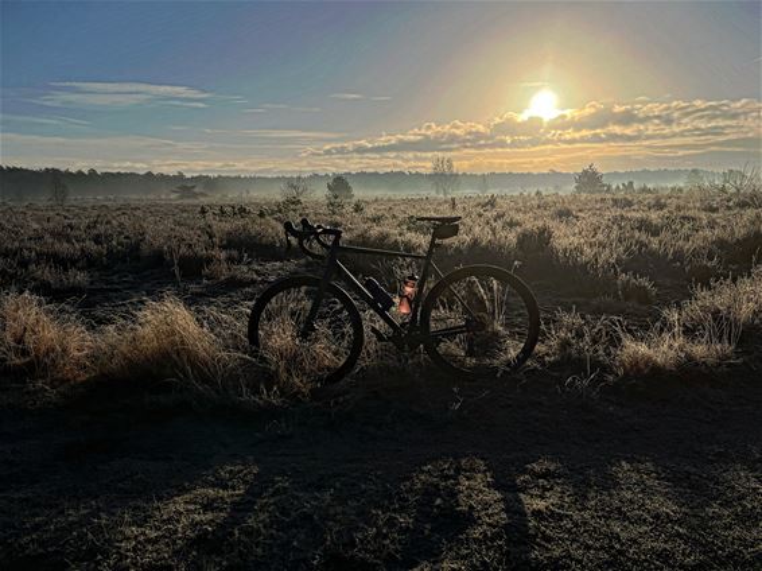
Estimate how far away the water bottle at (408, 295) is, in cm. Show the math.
Edge pixels: (411, 273), (403, 315)
Actual span ~ 37.7 cm
Span in pixels = sqrt((411 - 403)**2 + (315 - 273)**2) = 43 px
Focal length ~ 560 px
Depth = focal length * actual span / span in pixels = 560 * 37.7 / 43 = 491.0 cm
